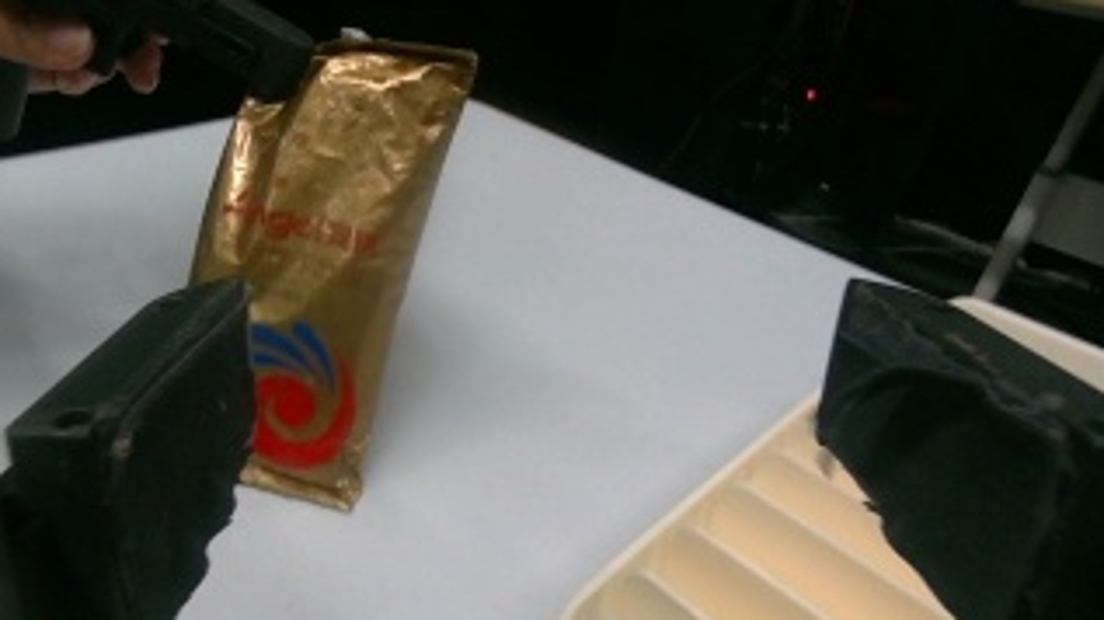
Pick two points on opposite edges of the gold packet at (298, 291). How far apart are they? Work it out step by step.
Actual span ≈ 18.2 cm
Edge pixels: (247, 480), (368, 40)
Span in pixels = sqrt((368 - 247)^2 + (480 - 40)^2) = 456 px
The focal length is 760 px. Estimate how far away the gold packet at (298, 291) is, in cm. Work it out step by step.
Distance from the camera = focal length * actual span / span in pixels = 760 * 18.2 / 456 = 30.3 cm
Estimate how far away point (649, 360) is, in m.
0.404
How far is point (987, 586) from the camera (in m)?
0.072
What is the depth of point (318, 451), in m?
0.301
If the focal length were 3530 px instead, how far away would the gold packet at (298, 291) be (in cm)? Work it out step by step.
Distance from the camera = focal length * actual span / span in pixels = 3530 * 18.2 / 456 = 140.9 cm
